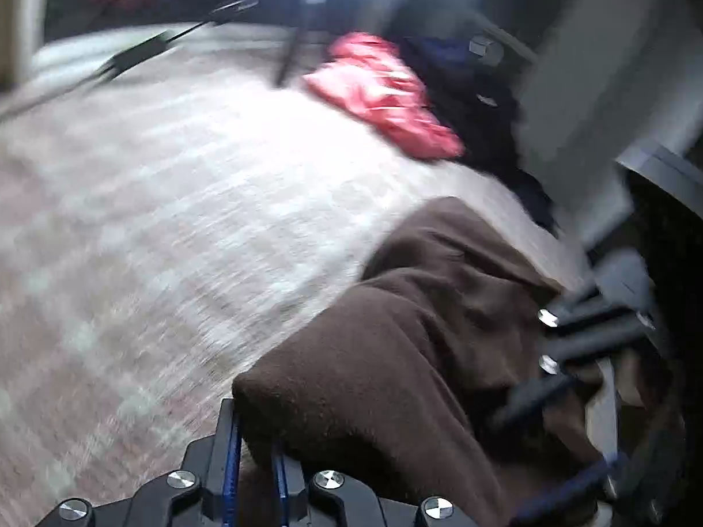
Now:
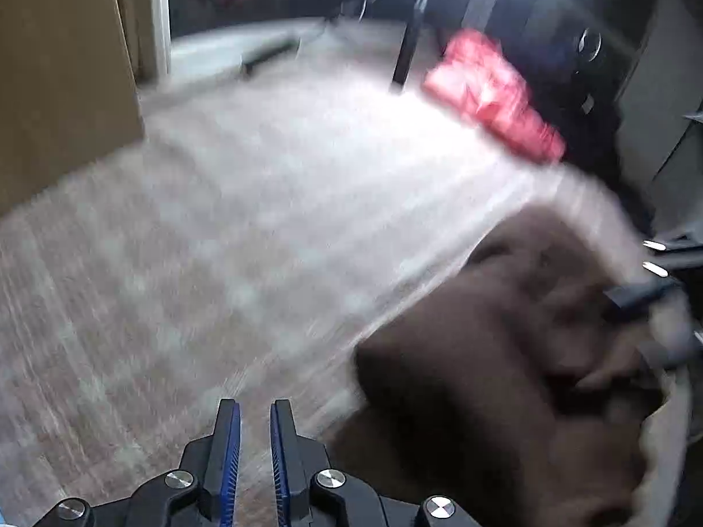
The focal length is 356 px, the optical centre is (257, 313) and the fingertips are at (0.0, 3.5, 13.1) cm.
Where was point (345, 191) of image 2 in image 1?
[209, 201]
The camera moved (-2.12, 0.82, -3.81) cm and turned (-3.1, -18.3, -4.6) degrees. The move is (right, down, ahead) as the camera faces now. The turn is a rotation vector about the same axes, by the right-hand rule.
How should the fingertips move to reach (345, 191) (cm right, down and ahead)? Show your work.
Same point in image 1: (209, 201)
Lens distortion: too large to triangulate
Depth by eye: about 25.2 cm
Right of the camera: about 6.6 cm
Down from the camera: about -9.3 cm
Offset = (right, down, depth) - fingertips = (6.6, -9.3, 25.2) - (0.0, 3.5, 13.1) = (6.6, -12.8, 12.1) cm
Between the fingers? no
